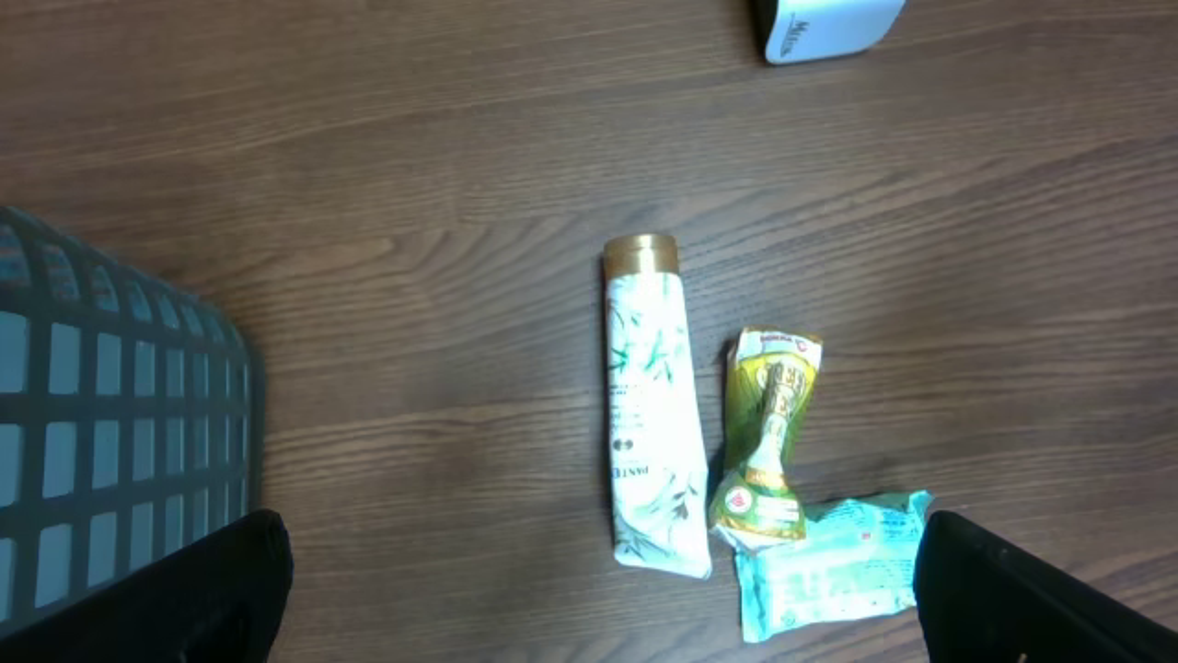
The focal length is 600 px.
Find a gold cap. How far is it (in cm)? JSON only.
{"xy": [639, 255], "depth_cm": 37.6}
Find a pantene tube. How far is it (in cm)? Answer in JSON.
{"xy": [656, 441], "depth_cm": 36.0}
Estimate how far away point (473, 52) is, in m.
0.437
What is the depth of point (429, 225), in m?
0.420
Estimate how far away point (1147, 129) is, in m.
0.439
